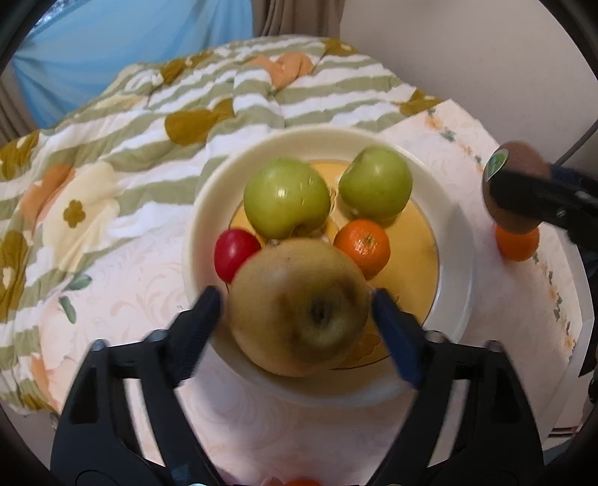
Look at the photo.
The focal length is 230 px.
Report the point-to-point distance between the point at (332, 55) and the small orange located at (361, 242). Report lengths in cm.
roughly 88.8 centimetres
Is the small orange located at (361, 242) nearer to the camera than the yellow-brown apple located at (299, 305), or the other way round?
The yellow-brown apple, I think.
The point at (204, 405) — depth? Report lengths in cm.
That's 11.2 centimetres.
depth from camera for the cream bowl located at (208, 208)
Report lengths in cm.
The depth is 14.5 centimetres.
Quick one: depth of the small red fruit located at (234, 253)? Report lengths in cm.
Somewhere near 13.0 centimetres.
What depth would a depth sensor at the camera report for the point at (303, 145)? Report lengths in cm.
18.3 centimetres from the camera.
